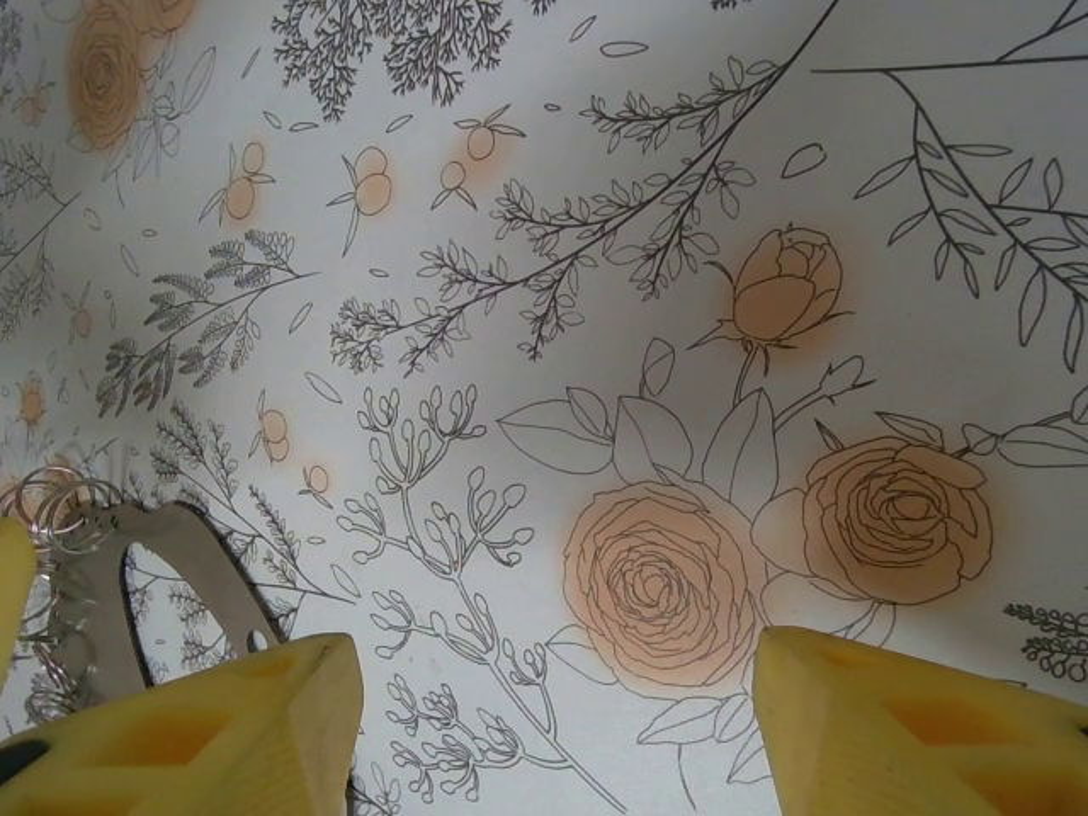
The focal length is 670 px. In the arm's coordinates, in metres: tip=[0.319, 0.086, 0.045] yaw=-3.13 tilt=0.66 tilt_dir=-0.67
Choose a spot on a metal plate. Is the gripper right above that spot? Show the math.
Metal plate: at (172, 563)
Spot straight below the gripper: (650, 593)
Gap right in the picture ≈ -0.152 m
Gap up in the picture ≈ -0.014 m, after correcting for the viewing angle (in raw pixels, the point is above the landing spot)
Picture right, in the arm's axes = (cos(yaw), sin(yaw)) = (cos(-3.13), sin(-3.13)) = (-1.000, -0.012)
Picture up, in the arm's axes = (-sin(yaw), cos(yaw)) = (0.012, -1.000)
Move = gap right × picture right + gap up × picture up = -0.152 × (-1.000, -0.012) + (-0.014) × (0.012, -1.000) = (0.152, 0.016) m
Target = tip + move = (0.319, 0.086) + (0.152, 0.016) = (0.471, 0.102) m
Length of the move = √(0.152² + 0.016²) = 0.153 m
Lined up (within 0.02 m)? 0.153 ≥ 0.02, so no
